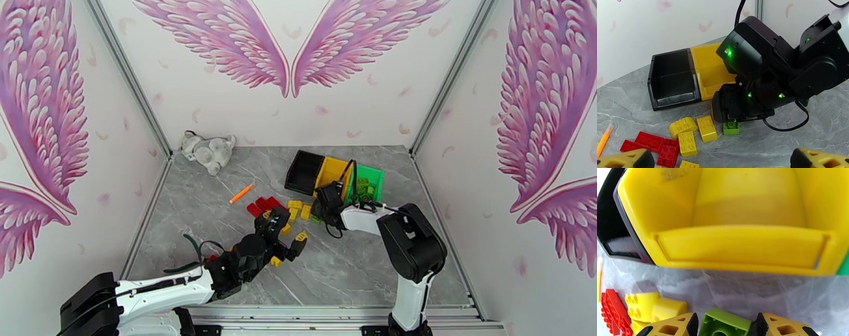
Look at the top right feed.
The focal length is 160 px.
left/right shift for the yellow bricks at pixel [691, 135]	6.5 centimeters left
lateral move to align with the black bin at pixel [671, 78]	16.0 centimeters left
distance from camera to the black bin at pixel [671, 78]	49.0 centimeters
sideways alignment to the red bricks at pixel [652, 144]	14.3 centimeters left
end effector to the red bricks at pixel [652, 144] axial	13.7 centimeters
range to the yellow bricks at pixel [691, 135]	31.0 centimeters
